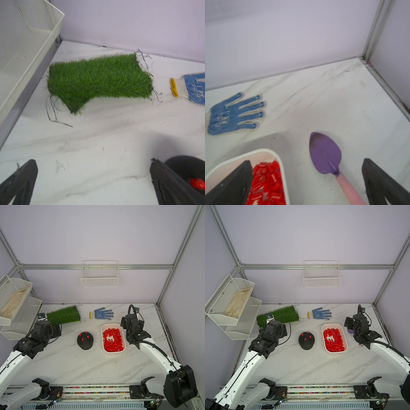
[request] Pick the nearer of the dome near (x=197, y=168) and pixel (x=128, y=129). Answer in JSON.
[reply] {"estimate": "dome near (x=197, y=168)"}
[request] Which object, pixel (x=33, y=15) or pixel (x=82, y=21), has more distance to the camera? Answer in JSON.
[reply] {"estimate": "pixel (x=82, y=21)"}
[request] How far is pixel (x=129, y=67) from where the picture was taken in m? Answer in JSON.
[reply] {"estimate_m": 0.426}
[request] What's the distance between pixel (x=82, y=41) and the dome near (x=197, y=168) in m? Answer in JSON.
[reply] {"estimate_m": 0.578}
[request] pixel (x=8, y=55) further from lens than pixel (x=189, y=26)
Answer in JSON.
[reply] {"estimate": false}
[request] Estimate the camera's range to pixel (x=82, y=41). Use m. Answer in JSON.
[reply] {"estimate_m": 0.553}
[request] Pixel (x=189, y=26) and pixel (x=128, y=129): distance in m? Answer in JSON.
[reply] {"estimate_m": 0.403}
